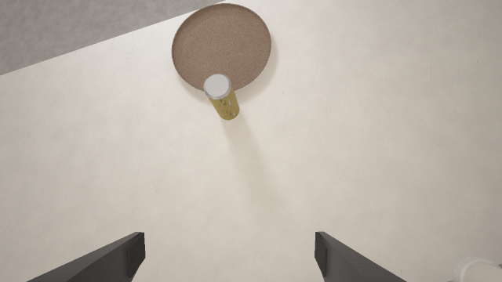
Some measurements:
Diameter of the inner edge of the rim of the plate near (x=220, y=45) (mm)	247
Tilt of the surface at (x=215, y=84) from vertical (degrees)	90
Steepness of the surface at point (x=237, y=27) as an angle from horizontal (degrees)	0
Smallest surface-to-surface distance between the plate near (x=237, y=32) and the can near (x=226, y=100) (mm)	11
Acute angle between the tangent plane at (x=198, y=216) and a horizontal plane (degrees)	0
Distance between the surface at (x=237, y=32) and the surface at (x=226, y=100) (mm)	257
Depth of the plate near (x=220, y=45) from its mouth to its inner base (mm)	17
